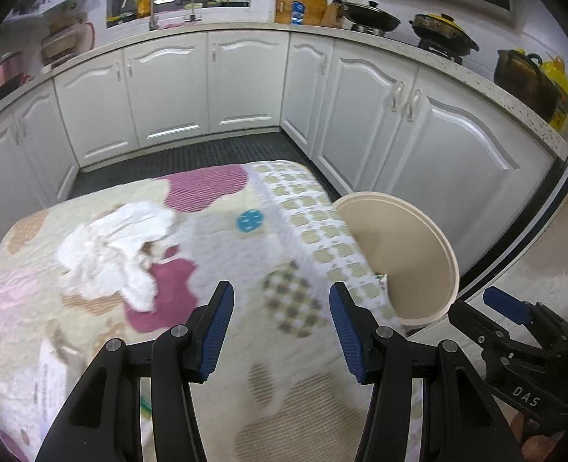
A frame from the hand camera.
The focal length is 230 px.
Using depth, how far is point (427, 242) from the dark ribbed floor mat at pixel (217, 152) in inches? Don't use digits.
Forty-nine inches
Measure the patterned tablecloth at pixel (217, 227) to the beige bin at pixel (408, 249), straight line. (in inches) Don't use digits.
Fifteen inches
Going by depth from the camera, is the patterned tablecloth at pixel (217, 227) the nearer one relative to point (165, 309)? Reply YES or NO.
NO
